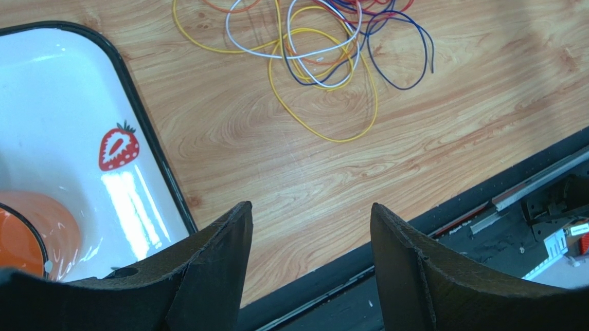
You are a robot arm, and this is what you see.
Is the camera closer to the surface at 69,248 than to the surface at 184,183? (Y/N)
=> Y
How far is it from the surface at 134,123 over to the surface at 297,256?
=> roughly 20.1 centimeters
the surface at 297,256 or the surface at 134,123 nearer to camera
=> The surface at 134,123, by the look of it.
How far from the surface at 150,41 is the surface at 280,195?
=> Best guess: 18.7 centimeters.
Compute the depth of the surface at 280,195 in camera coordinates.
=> Approximately 34.6 centimeters.
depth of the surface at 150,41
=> Somewhere near 30.8 centimeters.
